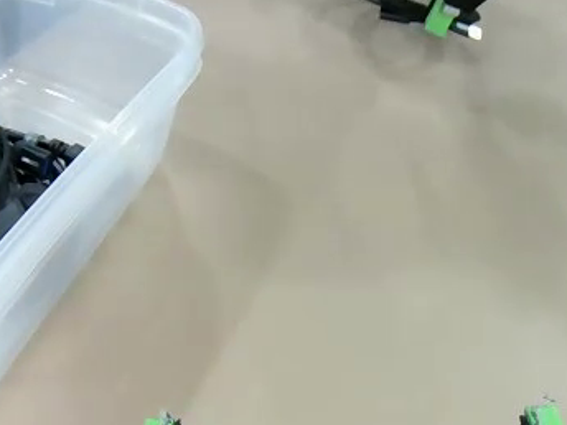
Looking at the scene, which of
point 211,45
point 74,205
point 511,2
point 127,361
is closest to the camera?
point 74,205

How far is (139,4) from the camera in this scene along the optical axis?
388mm

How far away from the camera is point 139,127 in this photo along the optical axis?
0.324 m

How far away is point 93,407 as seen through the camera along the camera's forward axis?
32.3 cm

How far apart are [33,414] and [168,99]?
0.657 feet

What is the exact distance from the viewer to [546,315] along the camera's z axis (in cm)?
43.0

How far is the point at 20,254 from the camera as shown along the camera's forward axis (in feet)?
0.835

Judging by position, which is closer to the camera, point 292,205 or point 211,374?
point 211,374

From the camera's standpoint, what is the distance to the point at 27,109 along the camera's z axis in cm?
45.1

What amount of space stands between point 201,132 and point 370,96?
170 mm

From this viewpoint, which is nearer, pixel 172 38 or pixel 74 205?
pixel 74 205

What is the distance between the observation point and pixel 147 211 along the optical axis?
419mm

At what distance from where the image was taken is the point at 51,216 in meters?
0.271

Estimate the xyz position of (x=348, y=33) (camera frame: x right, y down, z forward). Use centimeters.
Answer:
(6.6, -19.1, 61.6)

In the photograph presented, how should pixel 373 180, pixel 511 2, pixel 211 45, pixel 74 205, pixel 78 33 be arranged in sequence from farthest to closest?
pixel 511 2, pixel 211 45, pixel 373 180, pixel 78 33, pixel 74 205

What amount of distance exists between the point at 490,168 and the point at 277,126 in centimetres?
19.8

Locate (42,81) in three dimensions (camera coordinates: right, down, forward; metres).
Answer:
(-0.202, -0.112, 0.465)

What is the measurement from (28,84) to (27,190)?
0.154 metres

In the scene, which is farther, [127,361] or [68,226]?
[127,361]

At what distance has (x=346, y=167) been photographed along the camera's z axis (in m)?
0.486

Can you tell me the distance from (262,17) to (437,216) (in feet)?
0.940

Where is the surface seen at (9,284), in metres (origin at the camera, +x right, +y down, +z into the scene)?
(-0.127, 0.030, 0.254)

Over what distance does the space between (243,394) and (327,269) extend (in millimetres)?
113
